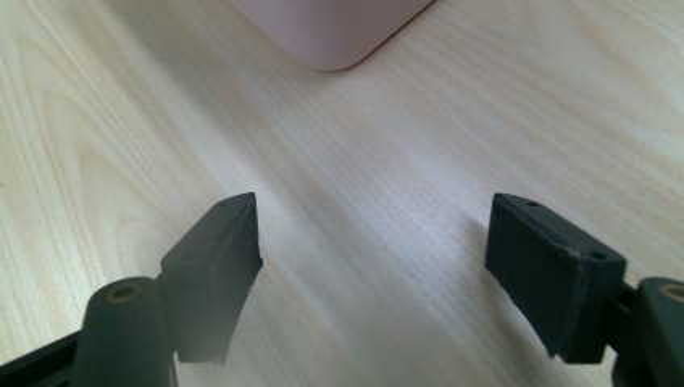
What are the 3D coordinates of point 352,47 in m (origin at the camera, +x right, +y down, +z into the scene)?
(0.004, -0.054, 0.129)

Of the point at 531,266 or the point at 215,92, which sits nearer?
the point at 531,266

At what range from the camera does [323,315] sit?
0.112m

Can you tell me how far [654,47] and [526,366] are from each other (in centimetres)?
12.3

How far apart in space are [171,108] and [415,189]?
106 millimetres

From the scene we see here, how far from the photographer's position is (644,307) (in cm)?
5.8

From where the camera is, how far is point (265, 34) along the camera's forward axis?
0.502 feet

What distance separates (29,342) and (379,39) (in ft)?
0.551

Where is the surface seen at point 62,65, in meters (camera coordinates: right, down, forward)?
(-0.131, -0.061, 0.164)

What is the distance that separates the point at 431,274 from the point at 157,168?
11.1cm

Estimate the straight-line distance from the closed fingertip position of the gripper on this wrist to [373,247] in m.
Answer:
0.011

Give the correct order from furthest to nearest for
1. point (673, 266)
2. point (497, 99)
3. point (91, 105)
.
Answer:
point (91, 105) > point (497, 99) > point (673, 266)

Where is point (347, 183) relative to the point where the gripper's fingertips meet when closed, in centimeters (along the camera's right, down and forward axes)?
(-0.6, -1.2, 1.4)

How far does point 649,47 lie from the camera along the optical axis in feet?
0.418

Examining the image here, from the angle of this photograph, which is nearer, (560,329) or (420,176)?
(560,329)

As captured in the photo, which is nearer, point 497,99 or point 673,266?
point 673,266

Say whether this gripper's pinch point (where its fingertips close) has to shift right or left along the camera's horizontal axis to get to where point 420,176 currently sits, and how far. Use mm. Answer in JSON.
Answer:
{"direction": "right", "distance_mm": 19}

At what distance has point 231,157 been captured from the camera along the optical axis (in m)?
0.136

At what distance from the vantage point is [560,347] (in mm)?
68

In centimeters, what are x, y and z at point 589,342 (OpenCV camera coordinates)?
(4.7, 2.8, 6.5)

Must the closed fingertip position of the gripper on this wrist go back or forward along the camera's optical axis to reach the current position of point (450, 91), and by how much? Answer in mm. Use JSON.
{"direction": "forward", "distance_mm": 21}

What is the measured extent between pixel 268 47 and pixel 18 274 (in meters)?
0.132

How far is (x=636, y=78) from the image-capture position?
12.4cm

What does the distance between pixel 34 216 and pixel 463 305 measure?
0.540 feet

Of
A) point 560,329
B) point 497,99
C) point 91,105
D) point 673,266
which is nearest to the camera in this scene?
point 560,329

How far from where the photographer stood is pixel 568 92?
12.6 centimetres

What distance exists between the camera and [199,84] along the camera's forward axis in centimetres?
15.0
